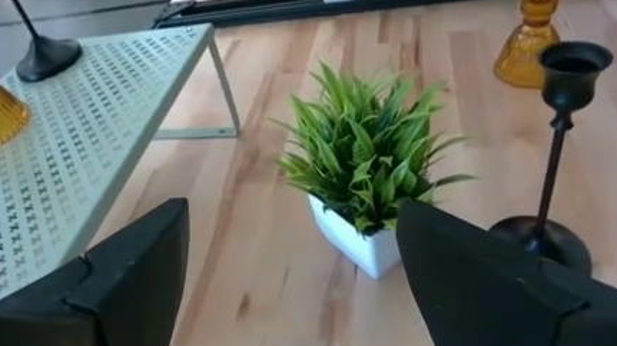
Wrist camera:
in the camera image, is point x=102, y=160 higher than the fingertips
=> Yes.
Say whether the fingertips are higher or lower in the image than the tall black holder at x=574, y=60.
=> The fingertips are lower in the image.
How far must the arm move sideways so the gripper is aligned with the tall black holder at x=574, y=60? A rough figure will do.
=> For the tall black holder at x=574, y=60: 6 inches to the right.
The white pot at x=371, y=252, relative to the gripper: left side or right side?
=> The answer is right.
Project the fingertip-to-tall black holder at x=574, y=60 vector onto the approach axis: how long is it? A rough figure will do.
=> Looks like 6 inches.
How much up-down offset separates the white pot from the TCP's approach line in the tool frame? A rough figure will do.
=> Target offset 5 inches down.
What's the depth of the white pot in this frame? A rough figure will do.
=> Its depth is about 13 inches.
